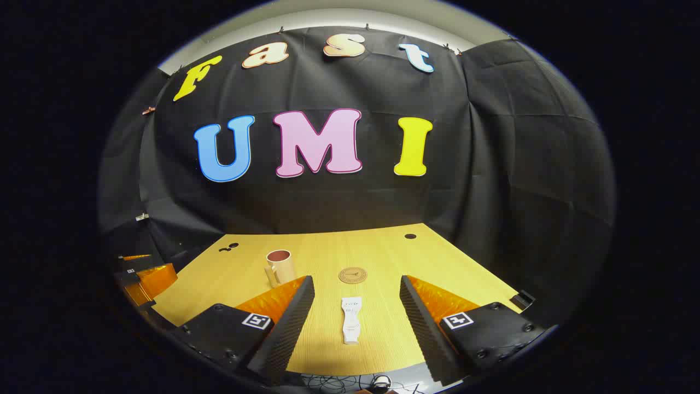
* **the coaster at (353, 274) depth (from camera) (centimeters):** 50.6
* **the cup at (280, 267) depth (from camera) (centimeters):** 42.9
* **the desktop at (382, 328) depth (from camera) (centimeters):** 28.6
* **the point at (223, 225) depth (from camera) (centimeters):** 74.5
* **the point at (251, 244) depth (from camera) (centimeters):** 69.2
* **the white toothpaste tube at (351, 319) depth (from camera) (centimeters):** 30.7
